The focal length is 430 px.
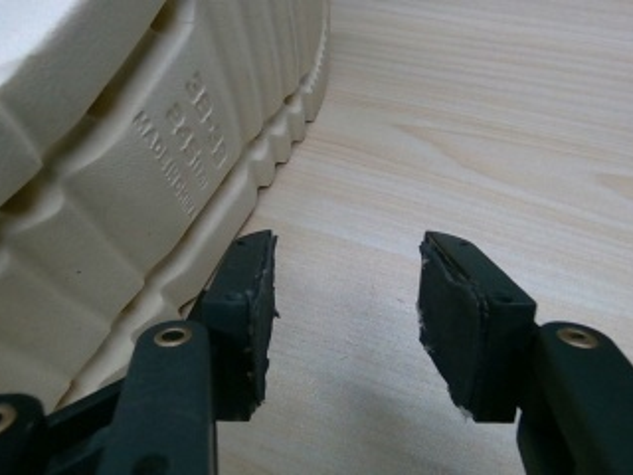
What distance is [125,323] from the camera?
119 millimetres

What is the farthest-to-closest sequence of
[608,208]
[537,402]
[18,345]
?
[608,208] → [18,345] → [537,402]

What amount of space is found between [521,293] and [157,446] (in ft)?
0.193

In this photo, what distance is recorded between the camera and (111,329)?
115 millimetres

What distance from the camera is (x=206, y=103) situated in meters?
0.120

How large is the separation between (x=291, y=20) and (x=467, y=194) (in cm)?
9.6

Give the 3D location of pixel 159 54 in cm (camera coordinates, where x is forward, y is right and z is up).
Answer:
(9.9, -3.7, 4.3)

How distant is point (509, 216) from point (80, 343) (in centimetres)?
15.2

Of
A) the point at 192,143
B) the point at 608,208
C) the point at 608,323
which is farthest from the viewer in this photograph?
the point at 608,208

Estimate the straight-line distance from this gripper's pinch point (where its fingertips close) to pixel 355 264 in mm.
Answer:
45

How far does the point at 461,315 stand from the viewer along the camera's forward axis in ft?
0.250

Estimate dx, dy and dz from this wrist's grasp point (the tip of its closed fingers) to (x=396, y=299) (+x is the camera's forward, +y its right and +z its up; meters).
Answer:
(0.036, 0.020, -0.015)

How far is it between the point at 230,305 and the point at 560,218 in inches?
5.81

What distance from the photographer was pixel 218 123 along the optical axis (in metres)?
0.128

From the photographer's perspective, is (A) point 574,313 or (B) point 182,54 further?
(A) point 574,313

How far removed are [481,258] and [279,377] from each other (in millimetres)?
76

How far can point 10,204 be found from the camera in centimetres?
7.9

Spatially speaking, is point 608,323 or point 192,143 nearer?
point 192,143

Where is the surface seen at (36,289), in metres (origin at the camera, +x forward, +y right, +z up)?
(0.089, -0.059, -0.011)

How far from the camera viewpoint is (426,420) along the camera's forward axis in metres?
0.125

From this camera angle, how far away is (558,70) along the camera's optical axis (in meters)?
0.224

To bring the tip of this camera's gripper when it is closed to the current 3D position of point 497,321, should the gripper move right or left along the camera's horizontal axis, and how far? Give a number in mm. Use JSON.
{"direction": "right", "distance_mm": 22}

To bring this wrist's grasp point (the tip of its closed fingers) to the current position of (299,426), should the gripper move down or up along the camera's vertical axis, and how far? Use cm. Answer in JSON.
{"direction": "down", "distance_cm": 4.8}

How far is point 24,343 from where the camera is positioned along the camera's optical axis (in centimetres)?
9.1

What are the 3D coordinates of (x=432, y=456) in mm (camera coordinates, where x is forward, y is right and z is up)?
(120, 32, -61)
